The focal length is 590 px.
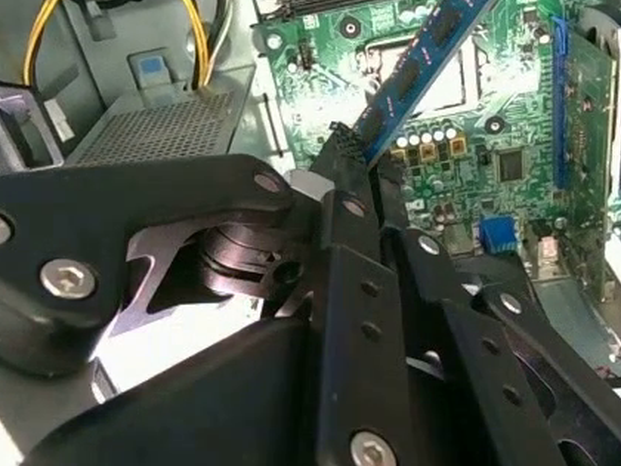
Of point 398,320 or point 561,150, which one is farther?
point 561,150

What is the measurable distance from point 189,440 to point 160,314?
4.1cm

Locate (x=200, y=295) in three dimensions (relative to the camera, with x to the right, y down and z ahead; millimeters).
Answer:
(-20, 11, 109)

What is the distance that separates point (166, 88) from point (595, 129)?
0.774ft

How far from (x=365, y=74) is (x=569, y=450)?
267 mm

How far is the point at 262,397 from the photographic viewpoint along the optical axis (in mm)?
73

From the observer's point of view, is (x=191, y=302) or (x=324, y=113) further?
(x=324, y=113)

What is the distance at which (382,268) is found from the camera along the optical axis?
0.101 meters

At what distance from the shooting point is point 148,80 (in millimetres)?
350

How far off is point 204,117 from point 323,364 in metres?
0.233

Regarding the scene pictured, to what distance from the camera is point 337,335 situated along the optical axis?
8.0cm

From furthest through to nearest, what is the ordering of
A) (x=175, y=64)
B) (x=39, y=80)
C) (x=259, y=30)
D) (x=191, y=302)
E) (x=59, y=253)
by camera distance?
(x=175, y=64) > (x=259, y=30) > (x=39, y=80) > (x=191, y=302) > (x=59, y=253)

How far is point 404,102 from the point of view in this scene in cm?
15.0

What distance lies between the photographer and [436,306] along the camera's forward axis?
3.97 inches

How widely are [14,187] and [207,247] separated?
0.121 feet

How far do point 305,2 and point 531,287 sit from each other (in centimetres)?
19.4

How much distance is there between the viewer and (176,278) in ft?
0.353

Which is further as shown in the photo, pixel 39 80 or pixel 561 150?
pixel 561 150

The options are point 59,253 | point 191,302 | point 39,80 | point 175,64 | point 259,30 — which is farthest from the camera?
point 175,64

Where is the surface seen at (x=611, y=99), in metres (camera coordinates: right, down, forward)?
(0.137, -0.061, 0.264)

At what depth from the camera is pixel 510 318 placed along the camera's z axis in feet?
0.366

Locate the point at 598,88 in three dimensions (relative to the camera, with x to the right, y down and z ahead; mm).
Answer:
(137, -69, 275)

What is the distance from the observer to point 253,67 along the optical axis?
1.117 feet
